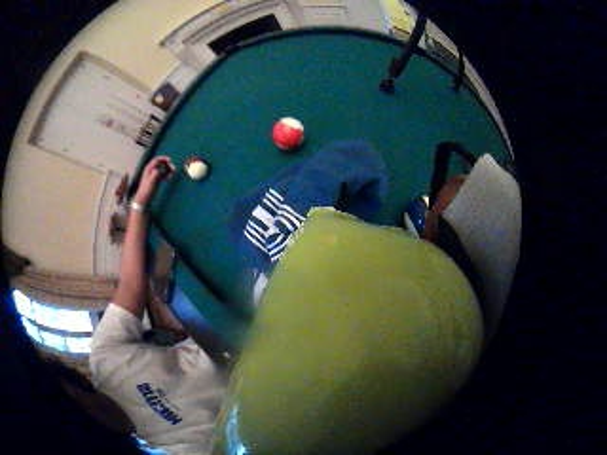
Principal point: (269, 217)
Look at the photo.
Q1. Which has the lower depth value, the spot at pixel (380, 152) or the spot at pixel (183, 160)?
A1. The spot at pixel (380, 152), I think.

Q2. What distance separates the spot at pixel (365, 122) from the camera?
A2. 21.3 cm from the camera.

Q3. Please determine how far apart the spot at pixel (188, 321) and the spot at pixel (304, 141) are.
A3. Roughly 44.2 cm.

